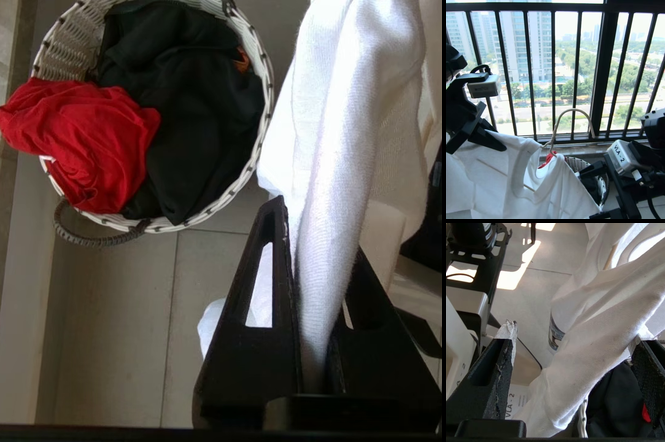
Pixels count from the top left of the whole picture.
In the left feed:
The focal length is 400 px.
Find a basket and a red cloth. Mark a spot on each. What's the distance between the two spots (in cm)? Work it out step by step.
Basket: pixel (71, 42), depth ≈ 63.7 cm
Red cloth: pixel (83, 141), depth ≈ 56.7 cm
Difference in the image plane ≈ 18.2 cm
Depth difference = 63.7 - 56.7 = 7.0 cm
Total distance = √(difference in the image plane² + depth difference²) = √(18.2² + 7.0²) = 19.5 cm
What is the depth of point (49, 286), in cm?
85.1
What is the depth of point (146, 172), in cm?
61.5
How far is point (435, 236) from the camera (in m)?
0.623
